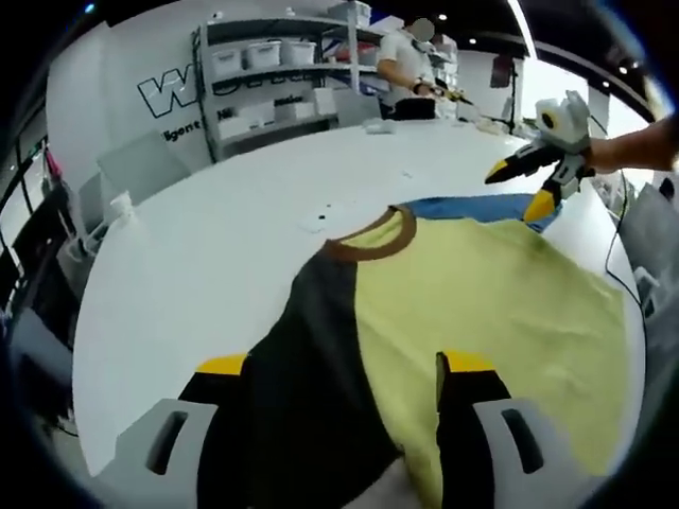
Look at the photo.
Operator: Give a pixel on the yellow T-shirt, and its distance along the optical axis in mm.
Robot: (499, 286), 197 millimeters
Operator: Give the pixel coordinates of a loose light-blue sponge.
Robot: no loose light-blue sponge in this image
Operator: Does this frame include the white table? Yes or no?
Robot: yes
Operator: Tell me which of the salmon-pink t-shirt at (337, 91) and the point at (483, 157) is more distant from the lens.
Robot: salmon-pink t-shirt not visible
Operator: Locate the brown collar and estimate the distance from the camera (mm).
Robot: (371, 239), 265 millimeters
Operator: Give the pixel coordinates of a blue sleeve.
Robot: (467, 207)
